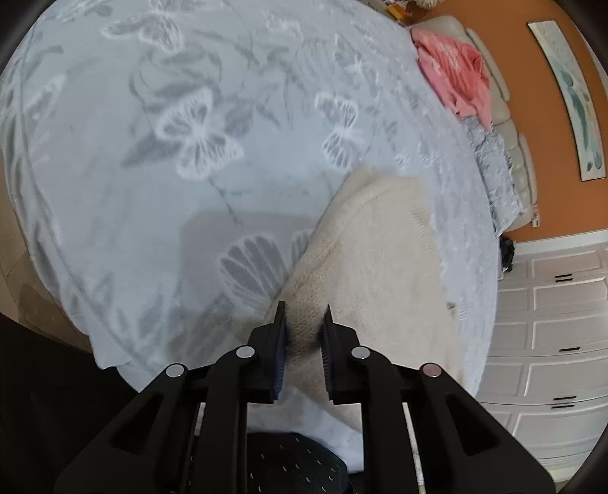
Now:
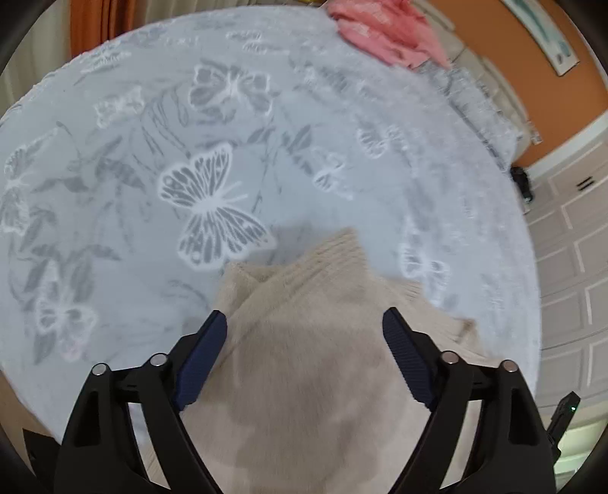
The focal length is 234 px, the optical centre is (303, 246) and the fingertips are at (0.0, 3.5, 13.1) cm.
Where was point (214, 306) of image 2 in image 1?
[340, 193]
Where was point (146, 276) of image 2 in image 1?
[298, 149]
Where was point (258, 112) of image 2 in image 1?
[371, 95]
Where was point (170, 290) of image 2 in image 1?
[313, 168]
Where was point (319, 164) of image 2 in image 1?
[398, 150]
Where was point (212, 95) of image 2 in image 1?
[347, 64]
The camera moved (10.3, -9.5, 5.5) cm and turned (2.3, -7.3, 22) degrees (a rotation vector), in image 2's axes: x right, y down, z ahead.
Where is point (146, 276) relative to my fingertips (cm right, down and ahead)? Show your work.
Same point in image 1: (298, 149)
Lens distortion: too large to triangulate
Depth by eye: about 13.9 cm
Right of the camera: about -11.3 cm
Down from the camera: about 2.2 cm
From the fingertips = (right, down, depth) - fingertips = (-11.3, 2.2, 13.9) - (0.0, 3.5, 13.1) = (-11.3, -1.3, 0.8) cm
Between the fingers? no
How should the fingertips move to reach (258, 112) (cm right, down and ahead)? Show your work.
Same point in image 1: (371, 95)
Lens distortion: too large to triangulate
Depth by eye: about 24.0 cm
Right of the camera: about -5.4 cm
Down from the camera: about -15.8 cm
From the fingertips = (right, down, depth) - fingertips = (-5.4, -15.8, 24.0) - (0.0, 3.5, 13.1) = (-5.4, -19.3, 10.9) cm
Between the fingers? no
